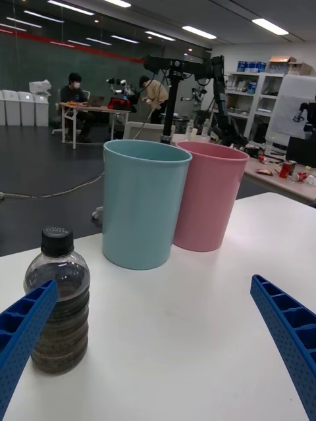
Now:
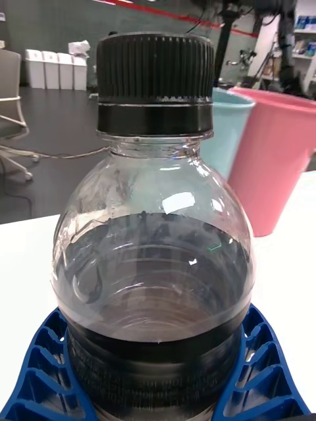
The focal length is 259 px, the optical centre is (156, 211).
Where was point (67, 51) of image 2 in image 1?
[28, 90]
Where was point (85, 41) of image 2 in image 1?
[46, 81]
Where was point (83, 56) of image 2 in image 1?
[45, 95]
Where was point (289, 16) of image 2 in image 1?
[220, 80]
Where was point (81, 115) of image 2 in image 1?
[45, 150]
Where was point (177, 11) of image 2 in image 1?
[132, 55]
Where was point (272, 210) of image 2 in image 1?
[215, 229]
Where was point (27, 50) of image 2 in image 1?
out of view
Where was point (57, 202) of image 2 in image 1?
[26, 238]
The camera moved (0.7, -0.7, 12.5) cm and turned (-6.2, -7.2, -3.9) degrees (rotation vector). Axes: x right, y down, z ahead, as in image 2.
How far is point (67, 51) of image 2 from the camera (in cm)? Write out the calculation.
In image 1: (28, 90)
Lens distortion: small
Corrected for the turn = (28, 90) rotated by (6.2, 7.2, 3.9) degrees = (69, 54)
Parallax in y = 54 - 51 = 3 px, too small to triangulate
Depth ~ 570.1 cm
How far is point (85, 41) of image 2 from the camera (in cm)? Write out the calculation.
In image 1: (46, 81)
Lens distortion: small
Corrected for the turn = (46, 81) rotated by (6.2, 7.2, 3.9) degrees = (87, 44)
Parallax in y = 44 - 41 = 3 px, too small to triangulate
Depth ~ 557.4 cm
